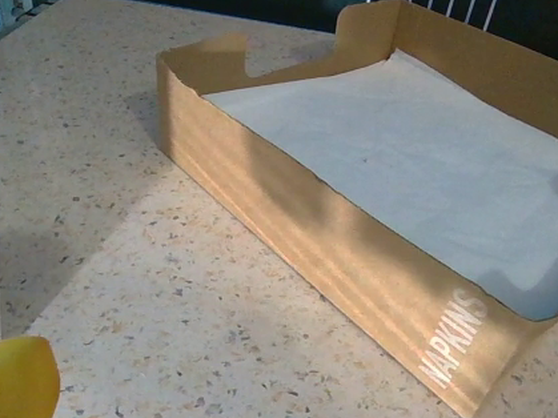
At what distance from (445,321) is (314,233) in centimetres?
6.1

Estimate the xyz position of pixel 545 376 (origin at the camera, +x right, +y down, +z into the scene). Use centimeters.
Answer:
(10.6, 6.7, 20.4)

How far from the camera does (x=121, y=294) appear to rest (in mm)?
215

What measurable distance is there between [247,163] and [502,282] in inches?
4.94

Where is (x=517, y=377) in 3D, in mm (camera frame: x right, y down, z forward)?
(94, 66, 203)

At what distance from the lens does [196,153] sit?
10.11 inches

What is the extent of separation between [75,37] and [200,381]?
0.996 feet

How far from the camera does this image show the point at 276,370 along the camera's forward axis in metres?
0.196

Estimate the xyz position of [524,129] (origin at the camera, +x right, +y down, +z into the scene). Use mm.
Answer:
(162, -52, 332)

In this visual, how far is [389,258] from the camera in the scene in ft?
0.590

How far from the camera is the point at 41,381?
94mm

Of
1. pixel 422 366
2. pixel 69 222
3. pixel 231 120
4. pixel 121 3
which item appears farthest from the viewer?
pixel 121 3

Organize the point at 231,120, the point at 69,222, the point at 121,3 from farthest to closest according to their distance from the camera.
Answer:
the point at 121,3 → the point at 69,222 → the point at 231,120

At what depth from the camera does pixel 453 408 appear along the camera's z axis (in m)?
0.188

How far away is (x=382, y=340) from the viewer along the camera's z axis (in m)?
0.202

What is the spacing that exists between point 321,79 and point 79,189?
0.578 feet

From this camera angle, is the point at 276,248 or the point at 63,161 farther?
the point at 63,161

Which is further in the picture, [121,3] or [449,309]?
[121,3]

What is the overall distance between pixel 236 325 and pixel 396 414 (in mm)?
68

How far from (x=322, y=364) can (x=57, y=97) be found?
23.5 centimetres

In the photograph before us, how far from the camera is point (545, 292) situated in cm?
22.6

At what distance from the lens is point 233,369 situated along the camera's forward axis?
0.194 metres
